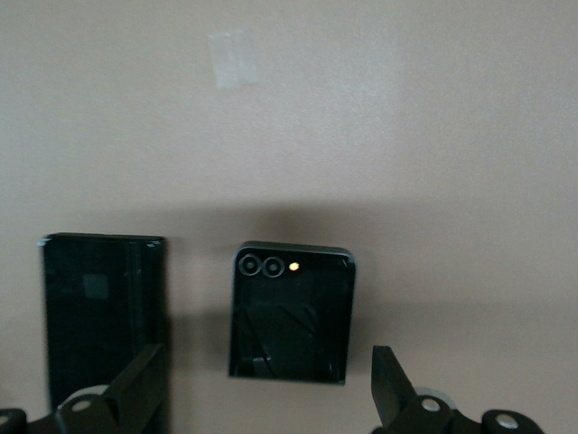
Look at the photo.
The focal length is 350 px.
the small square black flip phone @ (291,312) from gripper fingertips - 4cm.
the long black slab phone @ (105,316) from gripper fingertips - 11cm.
